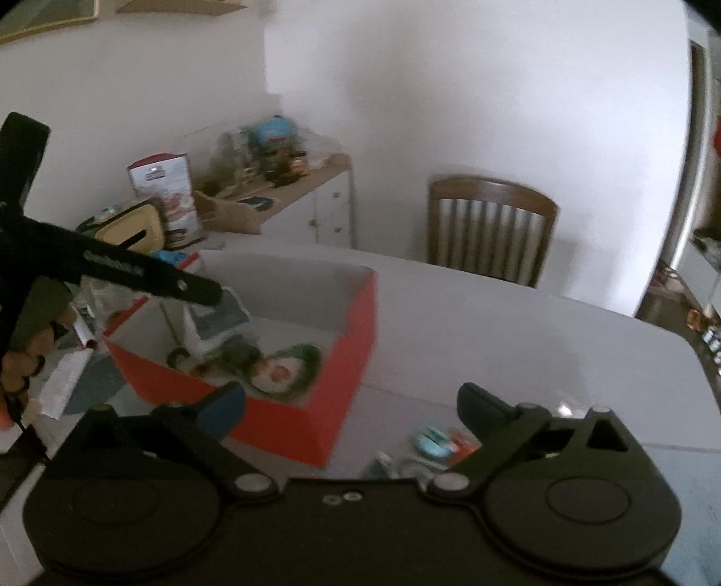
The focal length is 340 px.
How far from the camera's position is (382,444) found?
12.78 inches

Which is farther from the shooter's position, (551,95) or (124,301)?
(551,95)

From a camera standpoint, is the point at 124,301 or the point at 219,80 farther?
the point at 219,80

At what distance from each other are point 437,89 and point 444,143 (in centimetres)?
19.3

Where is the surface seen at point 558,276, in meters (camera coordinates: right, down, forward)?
(0.784, -0.121, 1.119)

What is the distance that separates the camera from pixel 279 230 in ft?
2.751

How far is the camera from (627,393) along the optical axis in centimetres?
33.4

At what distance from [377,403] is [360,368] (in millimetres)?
46

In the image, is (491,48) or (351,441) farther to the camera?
(491,48)

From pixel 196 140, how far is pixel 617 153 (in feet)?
4.345

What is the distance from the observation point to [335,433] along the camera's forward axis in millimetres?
317

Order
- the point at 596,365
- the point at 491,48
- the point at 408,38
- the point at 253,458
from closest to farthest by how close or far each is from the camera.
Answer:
the point at 253,458 < the point at 596,365 < the point at 491,48 < the point at 408,38

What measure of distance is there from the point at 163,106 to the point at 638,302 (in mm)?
1818

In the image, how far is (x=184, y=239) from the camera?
0.702 meters

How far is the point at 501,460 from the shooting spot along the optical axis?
0.206 feet

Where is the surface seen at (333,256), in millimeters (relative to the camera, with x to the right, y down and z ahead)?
(-40, -100, 639)

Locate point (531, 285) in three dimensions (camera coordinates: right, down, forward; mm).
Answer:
(629, -83, 1081)

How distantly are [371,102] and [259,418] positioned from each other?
111.7 centimetres

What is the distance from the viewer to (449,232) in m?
1.122

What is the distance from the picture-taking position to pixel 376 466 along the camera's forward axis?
30.3 centimetres

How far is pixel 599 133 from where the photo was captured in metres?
0.767

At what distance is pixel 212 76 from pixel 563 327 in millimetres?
1168

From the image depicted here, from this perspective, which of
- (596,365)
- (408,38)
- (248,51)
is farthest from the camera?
(248,51)
